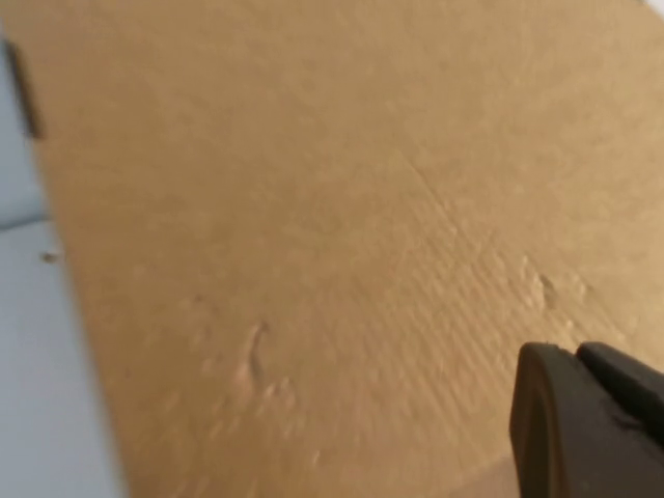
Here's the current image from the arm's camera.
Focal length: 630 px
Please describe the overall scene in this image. A brown, cardboard-like surface with creases and dents fills most of the view. A pale bluish-grey area is visible along the left side, and a dark object, probably part of the gripper, appears at the lower right. The image is rather blurry.
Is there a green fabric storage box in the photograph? No, there is not.
Estimate depth: the box near (310,228). Answer in centimeters. Round it. About 19 cm.
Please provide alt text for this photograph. A close, blurry view of a brown, cardboard-like surface with dents and creases.
